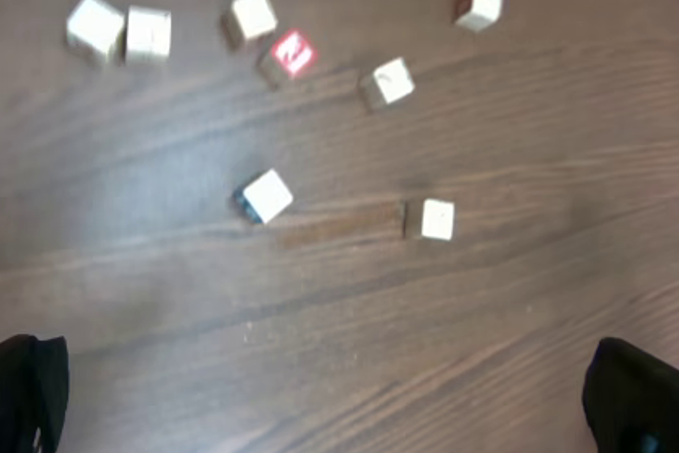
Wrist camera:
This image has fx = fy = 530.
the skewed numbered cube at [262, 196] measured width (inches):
1.5
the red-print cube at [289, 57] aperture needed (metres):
0.045
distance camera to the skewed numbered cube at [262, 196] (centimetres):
40.8
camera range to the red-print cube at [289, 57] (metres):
0.428
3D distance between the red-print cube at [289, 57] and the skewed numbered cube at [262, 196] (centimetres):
11.5
